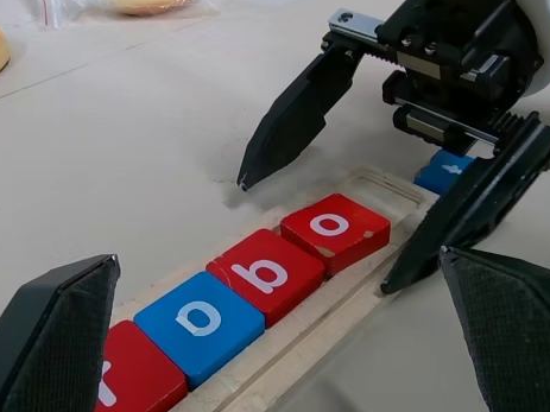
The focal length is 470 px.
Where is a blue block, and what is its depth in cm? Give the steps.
Position in the image: (201, 324)
Edges: (165, 352), (236, 293)
Size in pixels = sqrt((236 - 165)^2 + (352 - 293)^2) = 92 px
Physical size: about 3.0 cm
Depth = focal length * physical size / size in pixels = 470 * 3.0 / 92 = 15.3 cm
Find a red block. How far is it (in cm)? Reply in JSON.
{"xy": [265, 270], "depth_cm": 16.3}
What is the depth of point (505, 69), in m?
0.16
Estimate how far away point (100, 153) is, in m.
0.25
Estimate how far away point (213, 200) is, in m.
0.21
